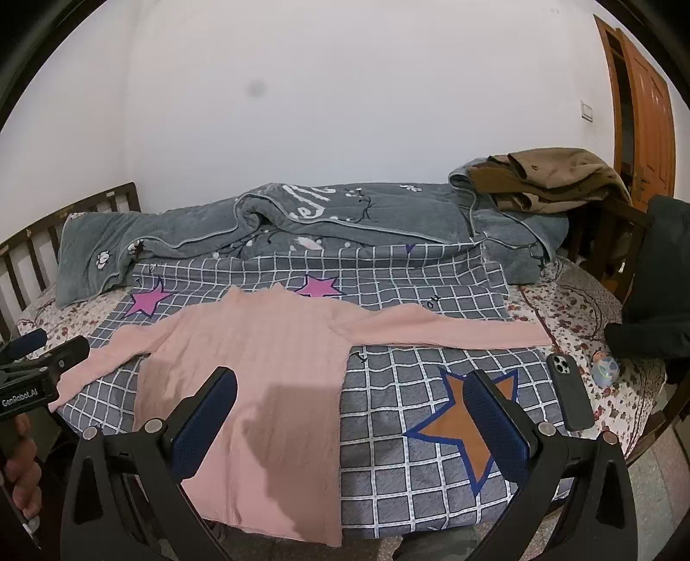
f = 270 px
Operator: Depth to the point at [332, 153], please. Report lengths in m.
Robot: It's roughly 0.908 m from the lens.
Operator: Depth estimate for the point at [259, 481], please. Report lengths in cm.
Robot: Depth: 24.0 cm.
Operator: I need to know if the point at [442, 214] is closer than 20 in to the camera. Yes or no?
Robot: no
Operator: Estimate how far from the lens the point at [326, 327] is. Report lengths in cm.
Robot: Around 47.8 cm.
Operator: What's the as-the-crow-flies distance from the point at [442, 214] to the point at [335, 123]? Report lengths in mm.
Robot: Approximately 547 mm.
